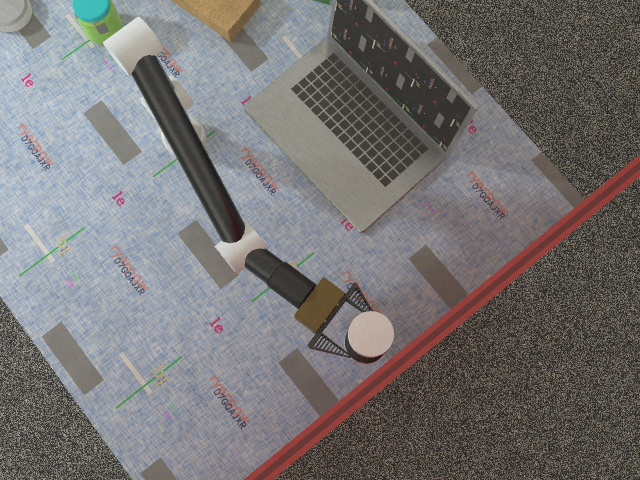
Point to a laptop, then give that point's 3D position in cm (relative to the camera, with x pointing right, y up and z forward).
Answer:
(364,113), at (8.4, 24.0, 150.5)

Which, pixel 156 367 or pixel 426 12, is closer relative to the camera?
pixel 156 367

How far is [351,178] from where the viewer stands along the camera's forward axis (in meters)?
1.48

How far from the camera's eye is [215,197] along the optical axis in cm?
125.2

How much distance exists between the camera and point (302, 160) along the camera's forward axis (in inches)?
58.47

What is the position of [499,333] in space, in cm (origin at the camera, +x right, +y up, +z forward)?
(50.7, -26.4, 224.5)

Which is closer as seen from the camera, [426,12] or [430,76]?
[430,76]

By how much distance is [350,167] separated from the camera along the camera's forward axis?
1482 millimetres

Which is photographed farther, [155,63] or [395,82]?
[395,82]

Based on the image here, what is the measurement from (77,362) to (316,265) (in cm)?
46.1

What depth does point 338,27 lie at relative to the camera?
1.48 meters

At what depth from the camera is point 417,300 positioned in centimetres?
144.0

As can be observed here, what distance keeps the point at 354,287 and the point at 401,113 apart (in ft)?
1.31

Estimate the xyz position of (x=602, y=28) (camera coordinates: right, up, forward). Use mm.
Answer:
(871, 652, 2448)

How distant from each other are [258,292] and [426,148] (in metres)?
0.41

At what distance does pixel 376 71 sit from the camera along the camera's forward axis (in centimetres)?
148.0

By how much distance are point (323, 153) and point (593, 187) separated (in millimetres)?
1166

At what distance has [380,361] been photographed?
1.42 metres
